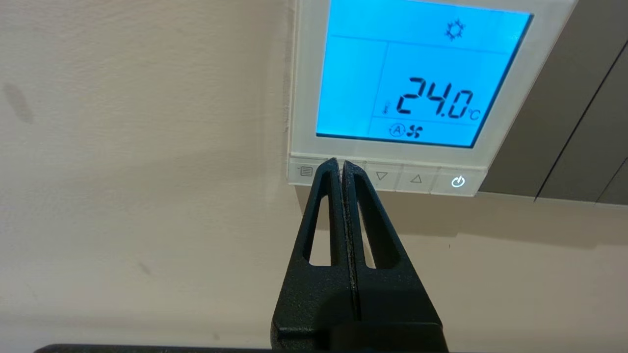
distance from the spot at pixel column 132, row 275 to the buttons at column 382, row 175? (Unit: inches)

I'd say 6.6 in.

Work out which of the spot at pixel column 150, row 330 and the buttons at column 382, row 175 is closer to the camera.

The buttons at column 382, row 175, by the look of it.

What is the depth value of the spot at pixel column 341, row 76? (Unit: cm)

I'd say 11.0 cm.

